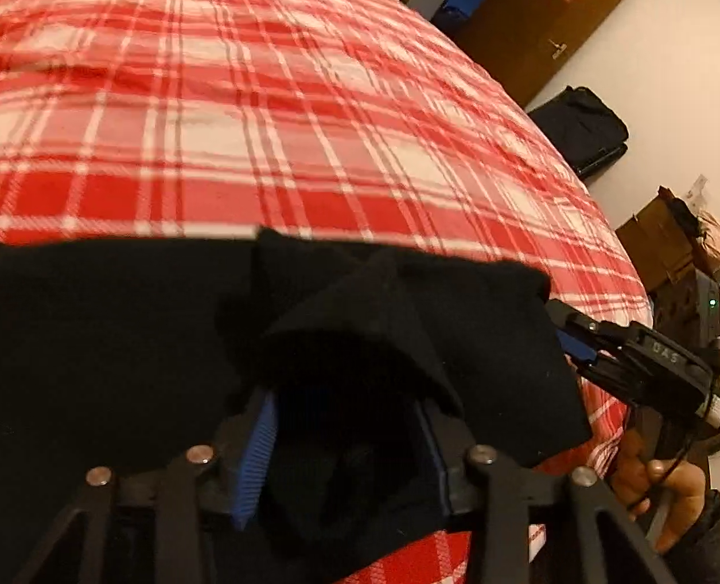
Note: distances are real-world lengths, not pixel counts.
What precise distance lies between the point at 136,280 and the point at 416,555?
186 mm

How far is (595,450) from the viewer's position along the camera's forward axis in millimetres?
275

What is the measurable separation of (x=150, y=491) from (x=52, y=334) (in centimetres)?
8.3

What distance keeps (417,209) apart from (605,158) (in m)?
2.187

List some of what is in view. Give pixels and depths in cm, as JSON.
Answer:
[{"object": "bed", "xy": [237, 109], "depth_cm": 22.7}]

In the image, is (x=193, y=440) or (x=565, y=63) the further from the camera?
(x=565, y=63)

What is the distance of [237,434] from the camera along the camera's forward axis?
81 millimetres

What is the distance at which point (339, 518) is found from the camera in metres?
0.121

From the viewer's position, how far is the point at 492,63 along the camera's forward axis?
2219 millimetres

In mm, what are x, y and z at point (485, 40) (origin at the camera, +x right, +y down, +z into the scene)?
(1066, -2080, 2225)

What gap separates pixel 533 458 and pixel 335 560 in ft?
0.410

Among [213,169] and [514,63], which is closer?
[213,169]

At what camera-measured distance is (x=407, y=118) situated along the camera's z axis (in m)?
0.336

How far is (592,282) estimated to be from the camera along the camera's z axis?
387 mm

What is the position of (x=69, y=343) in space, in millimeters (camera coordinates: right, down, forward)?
(-110, 19, 99)

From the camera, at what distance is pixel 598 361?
239mm

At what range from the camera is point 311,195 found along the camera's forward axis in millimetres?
212

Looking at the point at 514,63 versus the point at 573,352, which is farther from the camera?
the point at 514,63
